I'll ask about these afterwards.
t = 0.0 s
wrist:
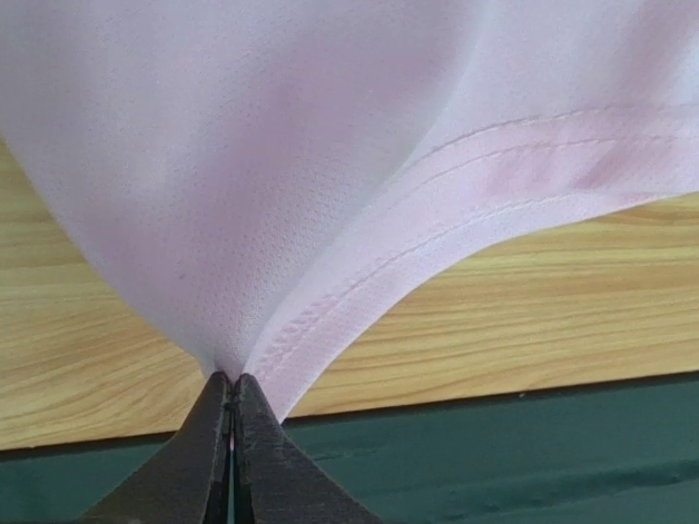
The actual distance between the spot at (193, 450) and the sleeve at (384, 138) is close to 0.087 m.
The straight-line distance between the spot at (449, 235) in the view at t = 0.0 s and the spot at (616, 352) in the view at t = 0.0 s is 0.094 m.
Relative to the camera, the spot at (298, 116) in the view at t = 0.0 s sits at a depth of 0.150 m.
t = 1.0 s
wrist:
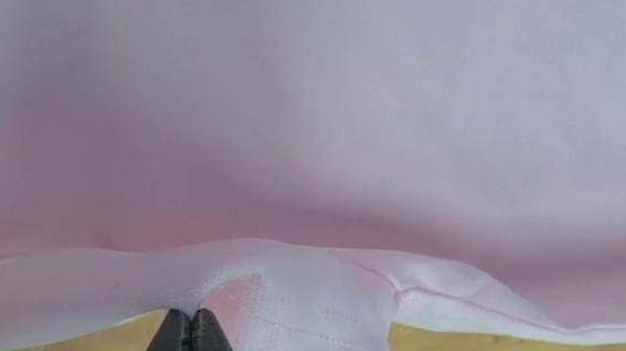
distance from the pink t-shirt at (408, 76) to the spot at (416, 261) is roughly 0.081 m
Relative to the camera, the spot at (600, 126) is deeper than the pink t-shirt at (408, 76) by 0.053 m.
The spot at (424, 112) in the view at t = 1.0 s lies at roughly 0.308 m from the camera.
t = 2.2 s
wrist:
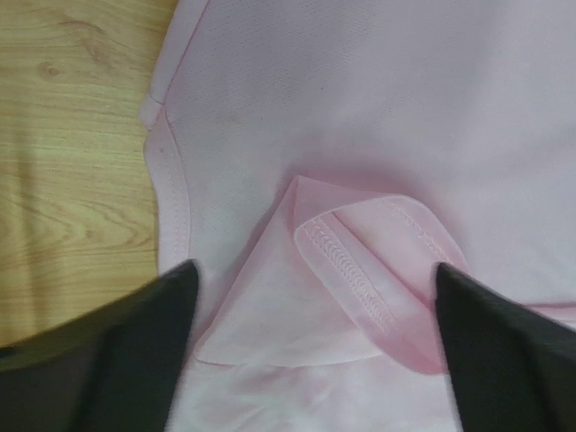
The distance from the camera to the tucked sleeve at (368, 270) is 0.228 m.
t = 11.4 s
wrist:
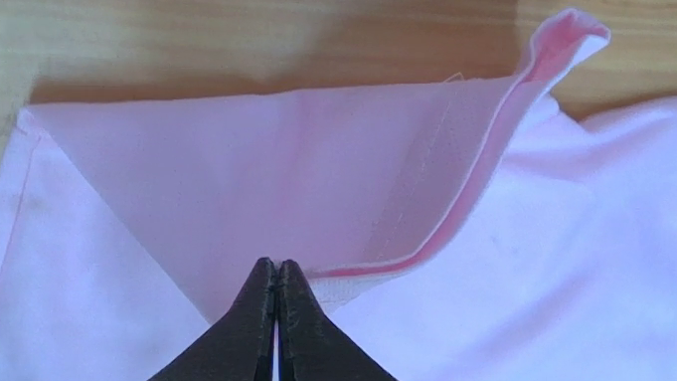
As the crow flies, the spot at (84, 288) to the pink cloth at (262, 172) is 0.076 m.
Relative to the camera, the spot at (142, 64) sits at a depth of 0.200 m.
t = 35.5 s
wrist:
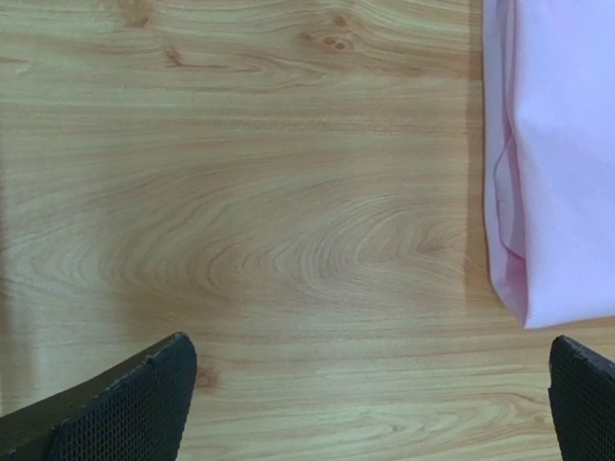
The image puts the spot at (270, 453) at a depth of 0.289 m.
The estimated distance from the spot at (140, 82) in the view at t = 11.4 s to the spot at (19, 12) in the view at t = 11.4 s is 0.041 m.
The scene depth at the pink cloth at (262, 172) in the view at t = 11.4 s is 0.220 m.
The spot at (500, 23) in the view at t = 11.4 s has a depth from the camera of 0.229 m.
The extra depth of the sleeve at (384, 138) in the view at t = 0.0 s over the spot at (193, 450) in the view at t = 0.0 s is 0.063 m.
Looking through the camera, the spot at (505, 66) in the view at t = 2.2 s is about 0.202 m away.
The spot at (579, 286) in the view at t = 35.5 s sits 0.291 m from the camera.
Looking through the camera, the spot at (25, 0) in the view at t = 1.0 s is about 0.225 m away.
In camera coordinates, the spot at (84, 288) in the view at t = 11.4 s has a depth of 0.223 m.
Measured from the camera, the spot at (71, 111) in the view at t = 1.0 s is 0.244 m away.
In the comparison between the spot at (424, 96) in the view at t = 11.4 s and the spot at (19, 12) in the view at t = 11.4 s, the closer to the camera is the spot at (19, 12) in the view at t = 11.4 s.
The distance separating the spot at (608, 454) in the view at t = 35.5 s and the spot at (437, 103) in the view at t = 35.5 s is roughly 0.231 m.
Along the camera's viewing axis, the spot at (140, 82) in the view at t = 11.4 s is 0.202 m out.
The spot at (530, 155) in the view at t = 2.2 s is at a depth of 0.227 m.
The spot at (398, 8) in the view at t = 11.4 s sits 0.217 m from the camera.
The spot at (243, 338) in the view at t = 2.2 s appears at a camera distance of 0.257 m.
